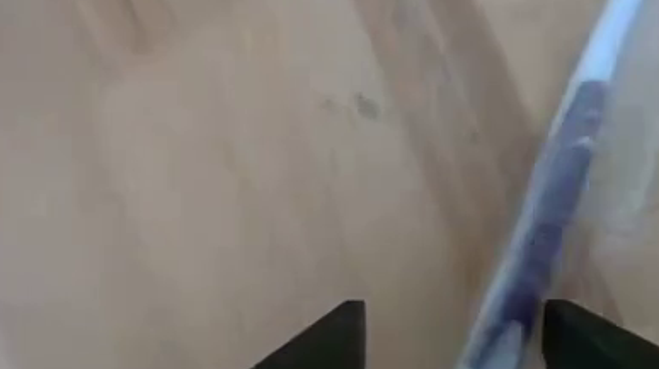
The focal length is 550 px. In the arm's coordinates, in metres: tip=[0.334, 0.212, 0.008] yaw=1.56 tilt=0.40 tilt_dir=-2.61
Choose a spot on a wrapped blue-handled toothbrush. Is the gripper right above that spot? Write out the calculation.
Wrapped blue-handled toothbrush: pixel (545, 242)
Spot straight below the gripper: (459, 312)
Offset right in the picture ≈ 0.018 m
Offset up in the picture ≈ 0.015 m
Picture right, in the arm's axes = (cos(yaw), sin(yaw)) = (cos(1.56), sin(1.56)) = (0.011, 1.000)
Picture up, in the arm's axes = (-sin(yaw), cos(yaw)) = (-1.000, 0.011)
Move = offset right × picture right + offset up × picture up = 0.018 × (0.011, 1.000) + 0.015 × (-1.000, 0.011) = (-0.015, 0.018) m
Goal = tip + move = (0.334, 0.212) + (-0.015, 0.018) = (0.319, 0.230) m
Length of the move = √((-0.015)² + 0.018²) = 0.023 m
Lined up (within 0.02 m)? 0.023 ≥ 0.02, so no
